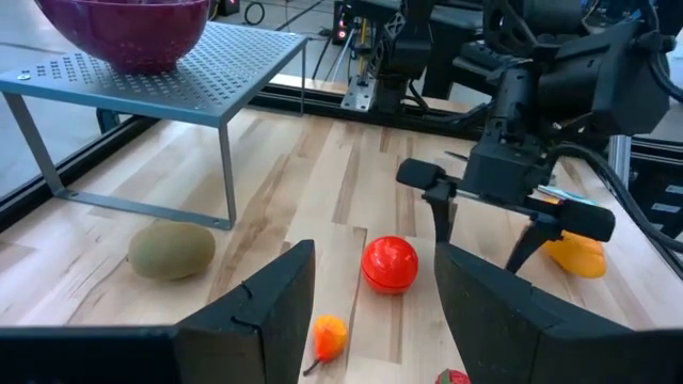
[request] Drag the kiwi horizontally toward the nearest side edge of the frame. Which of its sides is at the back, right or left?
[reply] Right
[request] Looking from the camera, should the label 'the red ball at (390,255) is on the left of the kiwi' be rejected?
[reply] Yes
